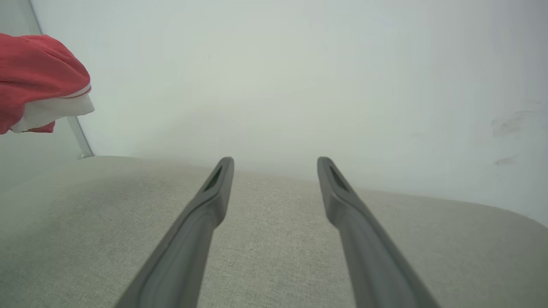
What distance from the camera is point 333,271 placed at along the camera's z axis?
0.25 meters

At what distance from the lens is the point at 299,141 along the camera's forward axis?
0.59m

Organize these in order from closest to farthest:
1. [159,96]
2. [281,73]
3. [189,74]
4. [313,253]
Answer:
[313,253], [281,73], [189,74], [159,96]

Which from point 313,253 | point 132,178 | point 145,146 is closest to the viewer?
point 313,253

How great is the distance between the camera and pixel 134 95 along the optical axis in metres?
0.69

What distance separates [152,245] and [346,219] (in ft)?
1.01

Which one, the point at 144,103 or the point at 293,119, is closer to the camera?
the point at 293,119

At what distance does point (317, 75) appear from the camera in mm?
511

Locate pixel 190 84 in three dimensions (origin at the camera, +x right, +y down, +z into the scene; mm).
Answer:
(-243, -197, 616)

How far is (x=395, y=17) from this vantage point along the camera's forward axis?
42.5 centimetres

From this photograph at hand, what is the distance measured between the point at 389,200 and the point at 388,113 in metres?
0.23

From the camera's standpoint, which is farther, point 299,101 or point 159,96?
point 159,96

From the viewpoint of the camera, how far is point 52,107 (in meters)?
0.28

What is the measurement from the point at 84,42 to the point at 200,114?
1.553 ft

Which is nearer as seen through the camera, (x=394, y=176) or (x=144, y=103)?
(x=394, y=176)

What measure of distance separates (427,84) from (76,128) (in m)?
1.22

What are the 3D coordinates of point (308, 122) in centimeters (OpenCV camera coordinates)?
(9.6, -7.7, 56.5)

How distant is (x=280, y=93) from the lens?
55.4 cm

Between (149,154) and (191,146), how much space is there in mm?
205

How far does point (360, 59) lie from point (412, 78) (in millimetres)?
124

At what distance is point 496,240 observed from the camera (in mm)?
292

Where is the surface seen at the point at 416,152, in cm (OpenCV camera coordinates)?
(36.2, 0.3, 52.0)

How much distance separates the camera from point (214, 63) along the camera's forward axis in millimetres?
571
